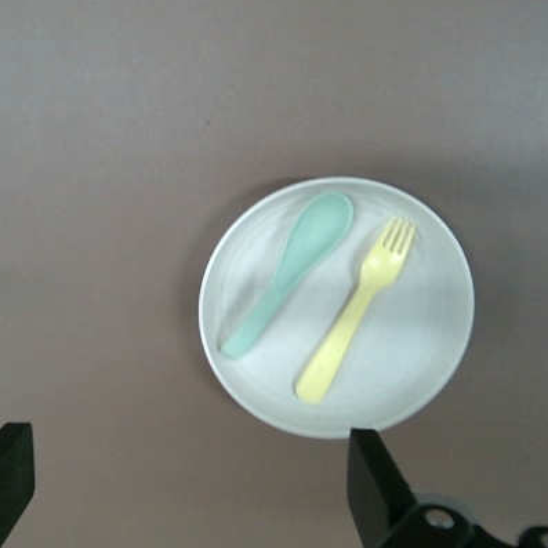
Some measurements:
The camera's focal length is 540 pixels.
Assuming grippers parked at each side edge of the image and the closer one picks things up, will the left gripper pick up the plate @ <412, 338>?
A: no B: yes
A
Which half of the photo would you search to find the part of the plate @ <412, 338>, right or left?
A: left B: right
B
